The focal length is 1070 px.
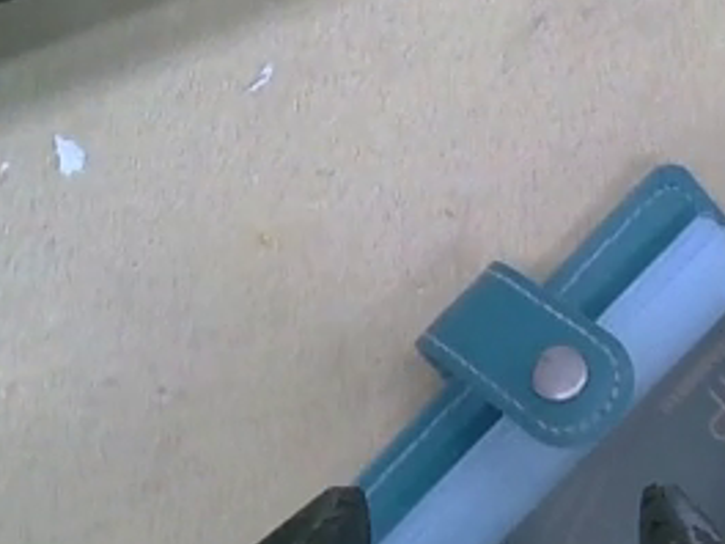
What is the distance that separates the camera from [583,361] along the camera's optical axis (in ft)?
0.568

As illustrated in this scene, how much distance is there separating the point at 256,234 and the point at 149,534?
0.193ft

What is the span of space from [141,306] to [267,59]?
0.051 m

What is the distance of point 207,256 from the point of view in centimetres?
20.6

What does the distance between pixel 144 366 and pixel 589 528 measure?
0.088 metres

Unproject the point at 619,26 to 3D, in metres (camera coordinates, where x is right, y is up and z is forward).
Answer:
(0.051, 0.049, 0.211)

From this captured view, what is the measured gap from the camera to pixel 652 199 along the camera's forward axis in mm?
206

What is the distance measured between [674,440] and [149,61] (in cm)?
12.0

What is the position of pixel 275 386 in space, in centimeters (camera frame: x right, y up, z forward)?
(-1.6, -2.2, 20.6)

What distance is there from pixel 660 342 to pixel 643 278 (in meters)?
0.013

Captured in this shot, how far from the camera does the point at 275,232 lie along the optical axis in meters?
0.207

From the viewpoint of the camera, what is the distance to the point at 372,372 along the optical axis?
0.679 feet

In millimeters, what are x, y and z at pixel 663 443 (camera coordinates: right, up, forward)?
(57, -33, 196)

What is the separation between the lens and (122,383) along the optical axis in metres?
0.205

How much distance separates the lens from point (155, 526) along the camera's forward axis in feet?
0.671

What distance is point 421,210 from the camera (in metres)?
0.208

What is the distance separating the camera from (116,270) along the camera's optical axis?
20.5cm

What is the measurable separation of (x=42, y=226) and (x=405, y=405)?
7.3 centimetres
